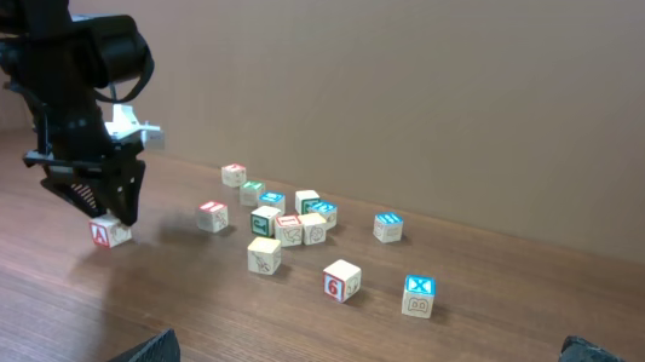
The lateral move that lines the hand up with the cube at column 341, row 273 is 3.0 cm left.
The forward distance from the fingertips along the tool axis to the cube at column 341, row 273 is 27.7 cm.
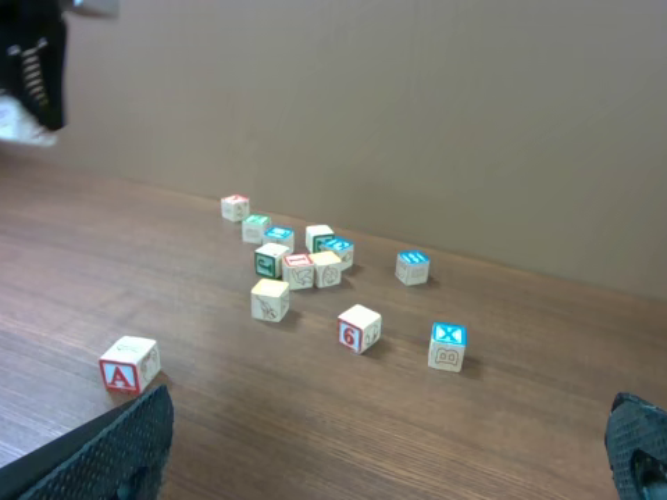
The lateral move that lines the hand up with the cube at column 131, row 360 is 19.5 cm left.
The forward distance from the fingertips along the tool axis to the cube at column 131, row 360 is 19.6 cm.
